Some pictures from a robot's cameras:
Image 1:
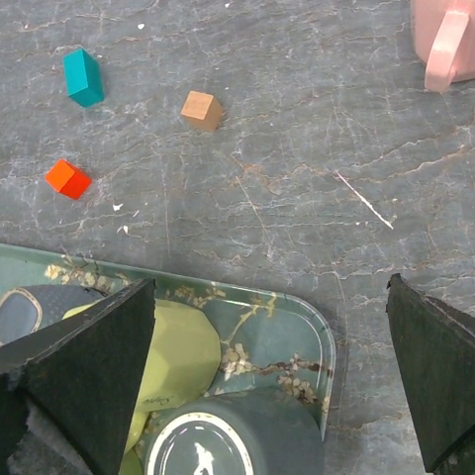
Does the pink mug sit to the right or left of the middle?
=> right
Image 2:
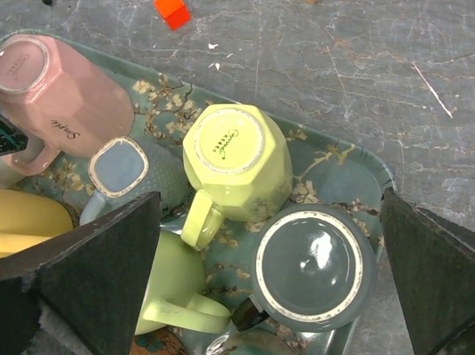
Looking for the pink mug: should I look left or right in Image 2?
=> left
